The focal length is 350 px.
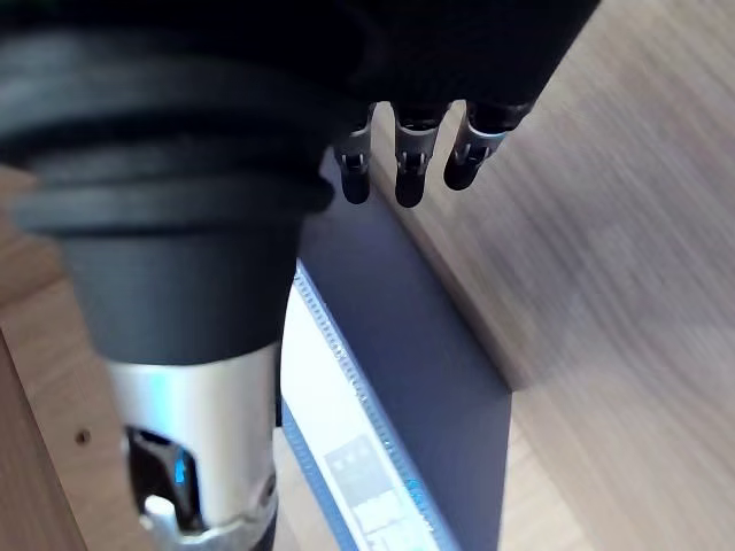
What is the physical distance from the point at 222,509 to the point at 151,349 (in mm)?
34

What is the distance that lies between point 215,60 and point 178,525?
7.8cm

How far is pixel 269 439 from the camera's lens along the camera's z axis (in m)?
0.07

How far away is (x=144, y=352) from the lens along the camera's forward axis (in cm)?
5.7

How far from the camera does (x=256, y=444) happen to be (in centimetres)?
6.8

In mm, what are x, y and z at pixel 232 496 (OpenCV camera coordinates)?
(-24, 40, 65)

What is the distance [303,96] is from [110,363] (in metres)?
0.06

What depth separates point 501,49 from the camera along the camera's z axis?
6.4cm

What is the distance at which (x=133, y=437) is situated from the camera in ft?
0.21

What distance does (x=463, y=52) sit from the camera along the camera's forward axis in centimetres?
6.3

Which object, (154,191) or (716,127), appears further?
(716,127)

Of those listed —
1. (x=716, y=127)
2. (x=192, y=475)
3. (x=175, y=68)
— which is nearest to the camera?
(x=175, y=68)

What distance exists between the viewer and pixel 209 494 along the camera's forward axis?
2.51 inches

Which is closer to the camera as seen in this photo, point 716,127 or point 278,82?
point 278,82

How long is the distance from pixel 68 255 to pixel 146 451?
3.7 centimetres

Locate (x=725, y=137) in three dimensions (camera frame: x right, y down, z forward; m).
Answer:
(0.103, -0.043, 0.093)

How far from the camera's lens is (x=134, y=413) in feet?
0.20

